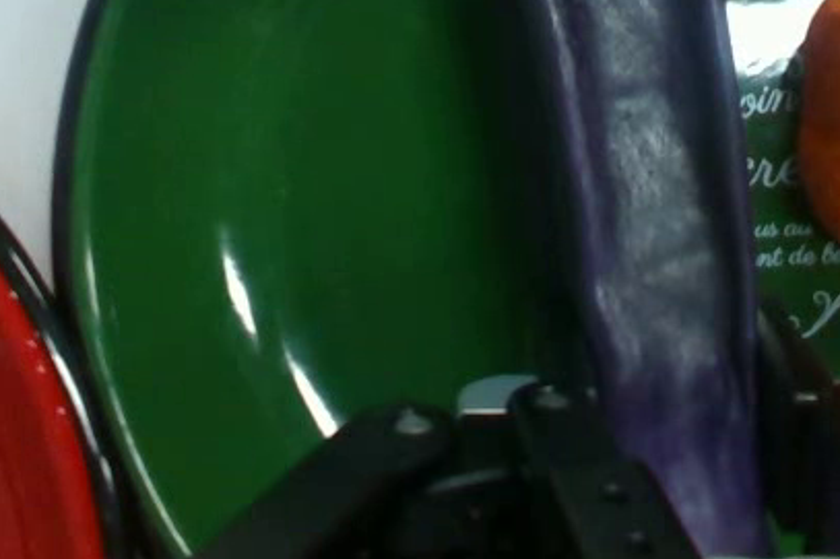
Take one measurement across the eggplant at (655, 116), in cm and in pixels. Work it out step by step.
Real span ~ 2.6 cm
Edge pixels: (559, 135), (736, 101)
Span in pixels = sqrt((736 - 559)**2 + (135 - 101)**2) = 180 px
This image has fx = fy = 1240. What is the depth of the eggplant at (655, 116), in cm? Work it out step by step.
Distance = focal length * real span / span in pixels = 1240 * 2.6 / 180 = 17.9 cm
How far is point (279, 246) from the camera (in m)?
0.23
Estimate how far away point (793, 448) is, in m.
0.15
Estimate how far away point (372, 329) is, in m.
0.23
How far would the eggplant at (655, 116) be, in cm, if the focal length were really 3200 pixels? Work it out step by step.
Distance = focal length * real span / span in pixels = 3200 * 2.6 / 180 = 46.2 cm
